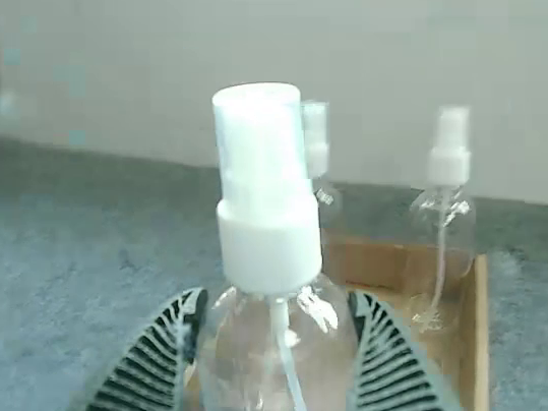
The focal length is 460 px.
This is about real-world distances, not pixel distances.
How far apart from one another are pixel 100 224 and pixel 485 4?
411 mm

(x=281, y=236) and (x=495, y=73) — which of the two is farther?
(x=495, y=73)

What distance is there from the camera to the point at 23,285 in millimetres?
400

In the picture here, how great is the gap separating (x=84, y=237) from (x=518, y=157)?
423 mm

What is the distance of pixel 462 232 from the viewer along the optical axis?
27.4 centimetres

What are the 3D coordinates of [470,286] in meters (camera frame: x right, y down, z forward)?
(0.132, 0.054, 0.303)

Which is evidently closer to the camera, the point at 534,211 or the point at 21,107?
the point at 534,211

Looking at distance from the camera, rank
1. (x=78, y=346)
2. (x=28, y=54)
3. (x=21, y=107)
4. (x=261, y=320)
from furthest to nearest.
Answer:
(x=21, y=107), (x=28, y=54), (x=78, y=346), (x=261, y=320)

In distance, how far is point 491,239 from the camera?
0.39m

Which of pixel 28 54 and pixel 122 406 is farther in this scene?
pixel 28 54

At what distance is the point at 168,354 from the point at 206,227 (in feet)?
1.17

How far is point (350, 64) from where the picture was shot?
1.464 ft

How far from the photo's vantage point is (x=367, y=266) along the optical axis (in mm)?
344

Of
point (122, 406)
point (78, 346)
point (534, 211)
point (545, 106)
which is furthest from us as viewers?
point (534, 211)

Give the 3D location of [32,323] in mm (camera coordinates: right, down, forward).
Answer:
(-185, 90, 358)

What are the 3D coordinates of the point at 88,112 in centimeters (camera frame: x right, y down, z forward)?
(-24.1, -12.1, 61.3)

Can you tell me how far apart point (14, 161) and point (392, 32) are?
0.52m

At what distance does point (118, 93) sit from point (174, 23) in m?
0.13

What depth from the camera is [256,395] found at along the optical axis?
107 mm

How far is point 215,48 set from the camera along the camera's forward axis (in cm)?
49.7

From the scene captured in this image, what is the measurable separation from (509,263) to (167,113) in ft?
1.34

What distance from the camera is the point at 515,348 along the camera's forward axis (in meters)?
0.29

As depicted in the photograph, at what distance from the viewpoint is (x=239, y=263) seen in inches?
3.95
